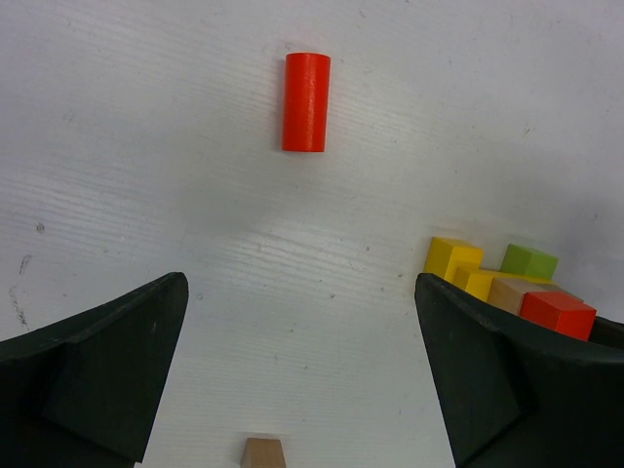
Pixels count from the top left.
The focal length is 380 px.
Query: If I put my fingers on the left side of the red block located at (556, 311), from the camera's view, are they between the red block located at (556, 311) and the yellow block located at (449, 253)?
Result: yes
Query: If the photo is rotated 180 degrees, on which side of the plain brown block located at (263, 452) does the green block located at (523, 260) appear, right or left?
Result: left
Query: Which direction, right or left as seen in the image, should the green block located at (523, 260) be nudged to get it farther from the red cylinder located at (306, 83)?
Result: right
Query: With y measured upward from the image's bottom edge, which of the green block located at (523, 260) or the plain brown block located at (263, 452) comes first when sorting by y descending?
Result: the green block
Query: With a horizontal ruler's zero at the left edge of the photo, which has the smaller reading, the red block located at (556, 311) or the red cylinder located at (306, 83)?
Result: the red cylinder
